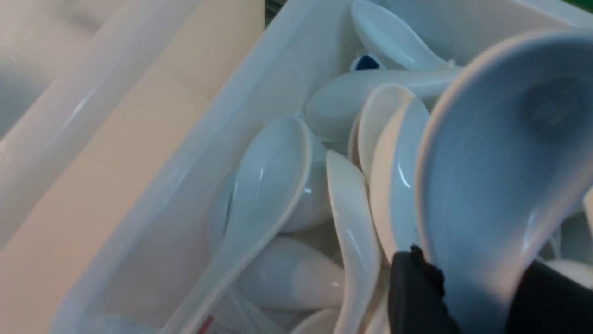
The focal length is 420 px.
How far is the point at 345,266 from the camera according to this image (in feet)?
0.674

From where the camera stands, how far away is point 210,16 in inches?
14.48

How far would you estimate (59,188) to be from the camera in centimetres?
31.4

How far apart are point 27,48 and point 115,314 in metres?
0.285

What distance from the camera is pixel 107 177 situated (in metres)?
0.317

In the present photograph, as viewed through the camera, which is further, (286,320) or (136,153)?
(136,153)

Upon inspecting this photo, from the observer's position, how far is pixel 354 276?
0.203m

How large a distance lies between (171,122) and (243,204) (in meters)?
0.142

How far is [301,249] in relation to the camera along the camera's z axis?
22.8 centimetres

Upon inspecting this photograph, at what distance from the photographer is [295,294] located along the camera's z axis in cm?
22.0

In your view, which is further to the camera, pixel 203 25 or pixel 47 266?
pixel 203 25

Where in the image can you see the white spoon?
(501, 162)

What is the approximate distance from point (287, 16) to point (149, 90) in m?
0.153

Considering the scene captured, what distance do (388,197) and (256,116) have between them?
0.087 metres

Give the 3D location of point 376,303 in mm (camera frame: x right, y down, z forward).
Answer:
(35, 62, 203)

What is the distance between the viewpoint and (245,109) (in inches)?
8.98

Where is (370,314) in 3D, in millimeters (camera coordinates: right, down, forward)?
(32, 67, 203)
